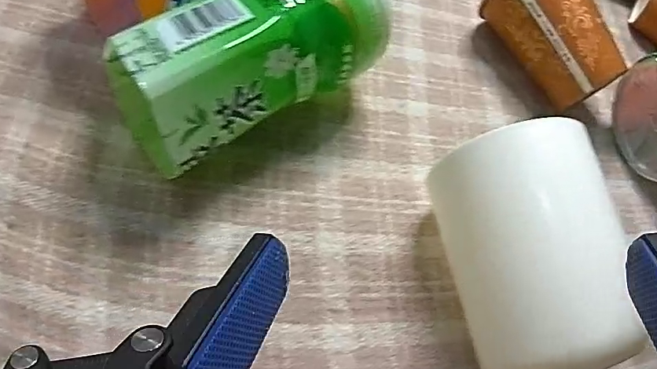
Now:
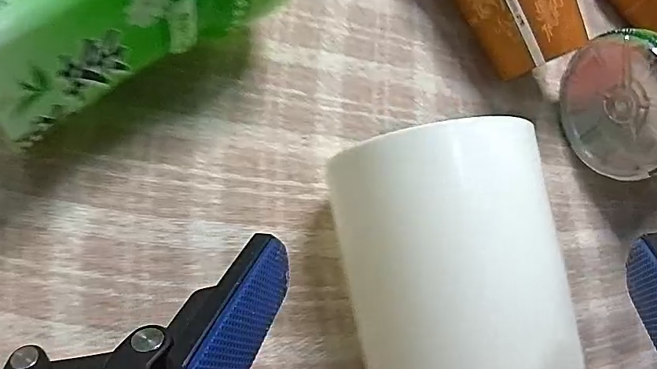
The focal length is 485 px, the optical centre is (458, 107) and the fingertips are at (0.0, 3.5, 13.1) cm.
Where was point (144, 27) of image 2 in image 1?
[278, 78]
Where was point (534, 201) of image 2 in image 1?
[592, 186]
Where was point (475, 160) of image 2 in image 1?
[538, 151]
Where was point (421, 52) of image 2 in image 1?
[489, 96]
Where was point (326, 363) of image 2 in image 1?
[436, 343]
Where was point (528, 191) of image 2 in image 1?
[585, 178]
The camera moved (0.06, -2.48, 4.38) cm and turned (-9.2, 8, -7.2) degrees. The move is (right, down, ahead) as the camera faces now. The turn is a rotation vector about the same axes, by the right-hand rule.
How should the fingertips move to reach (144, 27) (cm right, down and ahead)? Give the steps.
In image 1: (278, 78)
Lens distortion: too large to triangulate
Estimated depth ≈ 11.2 cm
Right of the camera ≈ -8.7 cm
Down from the camera ≈ -2.2 cm
Offset = (right, down, depth) - fingertips = (-8.7, -2.2, 11.2) - (0.0, 3.5, 13.1) = (-8.7, -5.7, -1.9) cm
If I closed now, would that point be between the fingertips? no
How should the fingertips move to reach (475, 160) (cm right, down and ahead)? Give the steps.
In image 1: (538, 151)
Lens distortion: small
Corrected for the turn = (538, 151) rotated by (9.2, -8, 7.2) degrees = (468, 78)
Parallax in y = 78 - 160 = -82 px
Pixels from centre = 78 - 107 = -29 px
Depth = (focal length * move down - pixels from centre * move ahead) / parallax = (485 * (-2.48) - (-29) * 4.38) / (-82) = (-1202.8 - (-127.02)) / (-82) = -1075.78 / (-82) = 13.1 cm
Right of the camera = (x - centre x) * depth / focal length = (475 - 458) * 13.1 / 485 = 0.5 cm
Down from the camera = (y - centre y) * depth / focal length = (160 - 107) * 13.1 / 485 = 1.4 cm
Offset = (right, down, depth) - fingertips = (0.5, 1.4, 13.1) - (0.0, 3.5, 13.1) = (0.5, -2.1, 0.0) cm
If I closed now, would that point be between the fingertips? no
